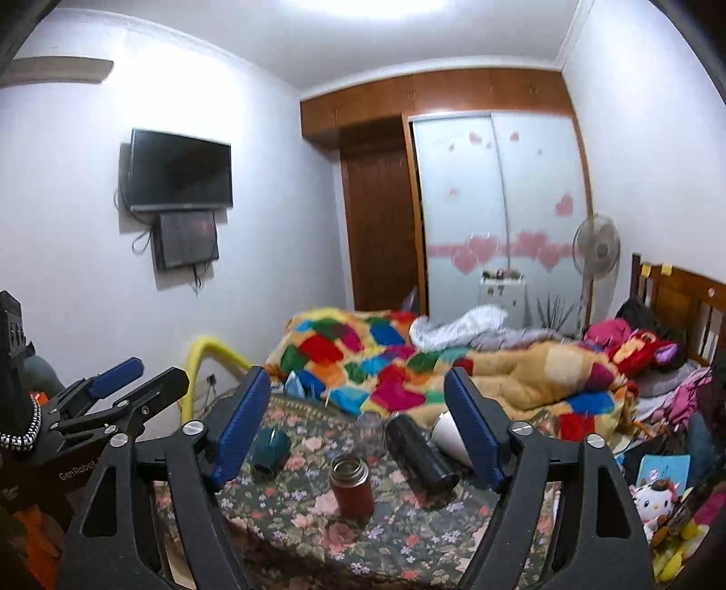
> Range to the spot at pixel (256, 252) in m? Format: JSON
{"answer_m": 1.94}
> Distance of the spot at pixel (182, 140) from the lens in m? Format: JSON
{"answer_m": 1.16}
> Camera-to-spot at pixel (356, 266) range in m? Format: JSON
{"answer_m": 3.24}
